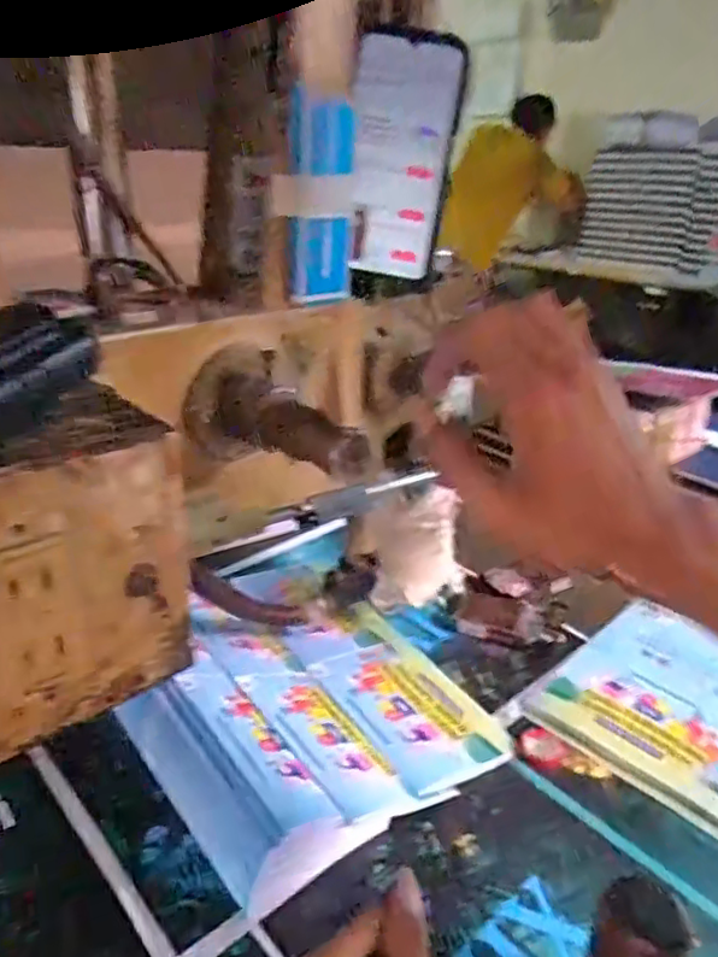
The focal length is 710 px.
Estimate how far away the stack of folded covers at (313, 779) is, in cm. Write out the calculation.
Edges: (231, 896), (499, 723)
Physical span parallel to the image plane ≈ 24.8 cm
Span in pixels = √((499 - 231)² + (896 - 723)²) = 319 px
Depth = focal length × physical span / span in pixels = 710 × 24.8 / 319 = 55.2 cm
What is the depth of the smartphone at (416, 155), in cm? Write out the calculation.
Edges: (420, 28), (382, 276)
Physical span parallel to the image plane ≈ 17.3 cm
Span in pixels = √((420 - 382)² + (276 - 28)²) = 251 px
Depth = focal length × physical span / span in pixels = 710 × 17.3 / 251 = 48.9 cm
